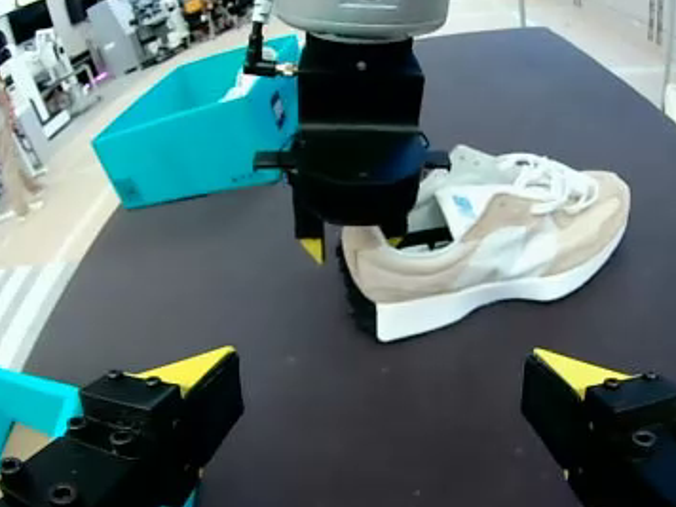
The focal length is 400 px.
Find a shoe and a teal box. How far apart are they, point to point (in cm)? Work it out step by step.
Shoe: at (530, 226), depth ≈ 30.3 cm
Teal box: at (185, 145), depth ≈ 52.5 cm
Difference across the image ≈ 41.6 cm
Depth difference = 52.5 - 30.3 = 22.2 cm
Total distance = sqrt(difference across the image^2 + depth difference^2) = sqrt(41.6^2 + 22.2^2) = 47.2 cm
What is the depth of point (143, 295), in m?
0.422
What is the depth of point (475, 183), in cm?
31.9
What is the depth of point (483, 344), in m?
0.312
